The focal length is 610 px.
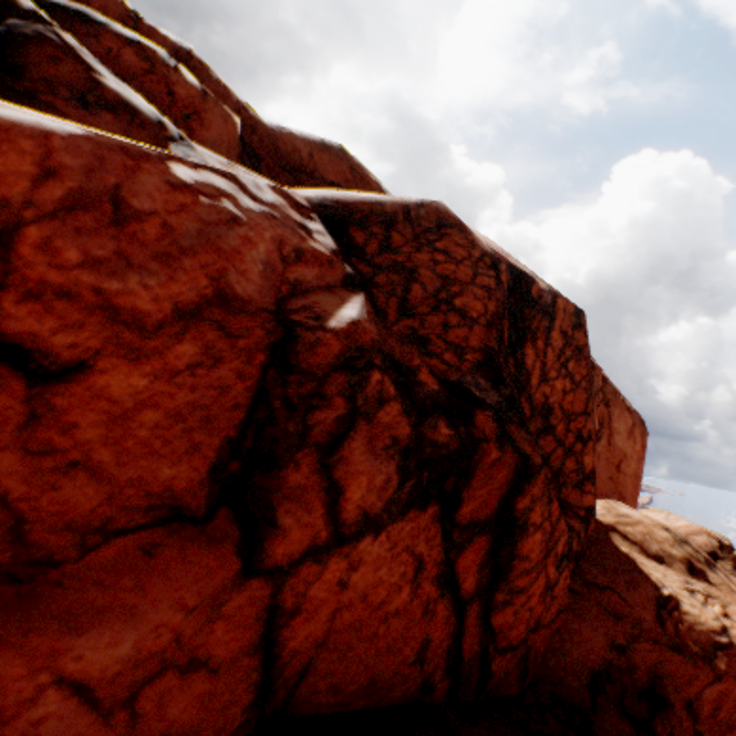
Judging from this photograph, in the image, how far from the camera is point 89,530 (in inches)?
246

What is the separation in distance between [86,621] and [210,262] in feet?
12.3

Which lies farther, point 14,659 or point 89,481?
point 89,481

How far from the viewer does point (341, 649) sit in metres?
7.33

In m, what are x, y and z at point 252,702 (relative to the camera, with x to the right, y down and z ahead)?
(-1.16, 3.50, 6.58)

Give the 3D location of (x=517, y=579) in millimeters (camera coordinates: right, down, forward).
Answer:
(2436, 3413, 9519)

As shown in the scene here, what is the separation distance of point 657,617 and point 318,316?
398 inches

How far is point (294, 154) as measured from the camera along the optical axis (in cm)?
2523

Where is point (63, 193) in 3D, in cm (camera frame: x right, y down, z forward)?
(-266, -155, 582)

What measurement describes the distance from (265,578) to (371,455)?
188cm

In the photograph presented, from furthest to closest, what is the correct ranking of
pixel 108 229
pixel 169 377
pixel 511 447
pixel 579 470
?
pixel 579 470
pixel 511 447
pixel 169 377
pixel 108 229

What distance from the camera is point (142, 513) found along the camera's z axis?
21.3 feet

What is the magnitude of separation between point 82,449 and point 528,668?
8.32 m

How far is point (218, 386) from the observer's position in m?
6.83

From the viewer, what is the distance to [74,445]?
616cm

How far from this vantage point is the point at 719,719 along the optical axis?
36.6 feet

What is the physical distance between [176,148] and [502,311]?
825cm

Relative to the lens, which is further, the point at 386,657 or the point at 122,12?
the point at 122,12

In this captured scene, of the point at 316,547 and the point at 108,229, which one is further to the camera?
the point at 316,547

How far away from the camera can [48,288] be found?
5848mm

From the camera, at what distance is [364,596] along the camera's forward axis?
7474 millimetres

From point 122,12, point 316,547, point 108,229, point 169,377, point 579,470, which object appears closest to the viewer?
point 108,229

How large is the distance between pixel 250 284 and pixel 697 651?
11526 mm
